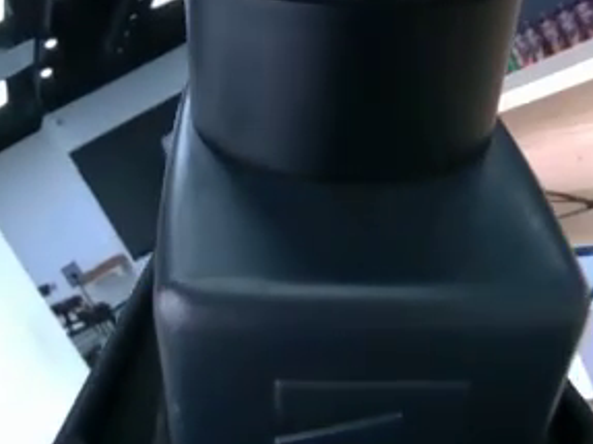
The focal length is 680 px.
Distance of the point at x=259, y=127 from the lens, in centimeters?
6.6 cm

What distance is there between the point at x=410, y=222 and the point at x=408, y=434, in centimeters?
2.0 cm

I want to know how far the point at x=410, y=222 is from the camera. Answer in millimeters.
63 mm

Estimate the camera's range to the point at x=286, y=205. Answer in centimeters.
6.4 cm

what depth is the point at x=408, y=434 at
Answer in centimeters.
6.2 cm

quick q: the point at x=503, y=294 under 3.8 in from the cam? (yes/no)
yes

